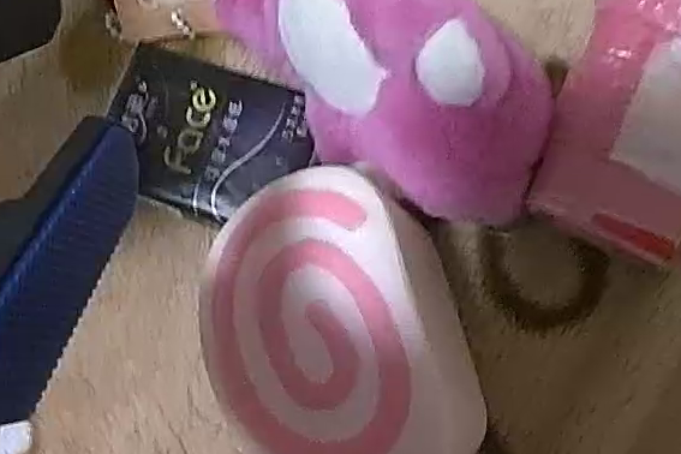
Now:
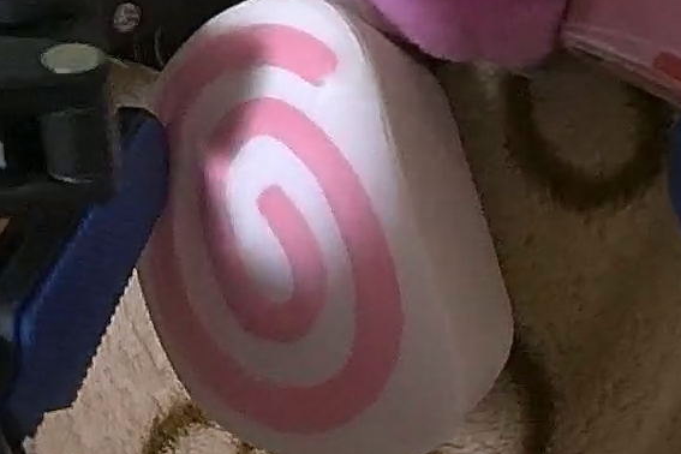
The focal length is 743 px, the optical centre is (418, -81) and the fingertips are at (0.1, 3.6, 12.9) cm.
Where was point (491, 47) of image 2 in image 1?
[476, 210]
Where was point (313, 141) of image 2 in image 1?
[349, 269]
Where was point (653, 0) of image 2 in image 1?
[593, 177]
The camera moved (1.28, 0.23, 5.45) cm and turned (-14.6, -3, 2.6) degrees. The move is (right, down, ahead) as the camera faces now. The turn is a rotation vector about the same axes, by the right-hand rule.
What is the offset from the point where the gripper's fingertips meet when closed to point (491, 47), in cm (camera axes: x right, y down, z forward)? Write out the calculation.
Same point in image 1: (476, 210)
Lens distortion: too large to triangulate
Estimated depth ≈ 12.1 cm
Right of the camera = (x - centre x) * depth / focal length = (491 - 418) * 12.1 / 743 = 1.2 cm
Down from the camera = (y - centre y) * depth / focal length = (47 - (-81)) * 12.1 / 743 = 2.1 cm
From the fingertips = (right, down, depth) - fingertips = (1.2, 2.1, 12.1) - (0.1, 3.6, 12.9) = (1.1, -1.5, -0.8) cm
Is that point where the fingertips would close? maybe
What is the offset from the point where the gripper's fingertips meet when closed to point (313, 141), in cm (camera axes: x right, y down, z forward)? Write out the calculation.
Same point in image 1: (349, 269)
Lens distortion: large, but it mostly cancels out here
Without the rotation = (349, 269) rotated by (14.6, 3, -2.6) degrees = (403, 59)
Parallax in x = 403 - 313 = 90 px
Pixels from centre = 403 - 418 = -15 px
Depth = (focal length * move right - pixels from centre * move ahead) / parallax = (743 * 1.28 - (-15) * 5.45) / 90 = (951.04 - (-81.75)) / 90 = 1032.79 / 90 = 11.5 cm
Right of the camera = (x - centre x) * depth / focal length = (313 - 418) * 11.5 / 743 = -1.6 cm
Down from the camera = (y - centre y) * depth / focal length = (141 - (-81)) * 11.5 / 743 = 3.4 cm
From the fingertips = (right, down, depth) - fingertips = (-1.6, 3.4, 11.5) - (0.1, 3.6, 12.9) = (-1.7, -0.2, -1.4) cm
Is that point where the fingertips would close? yes
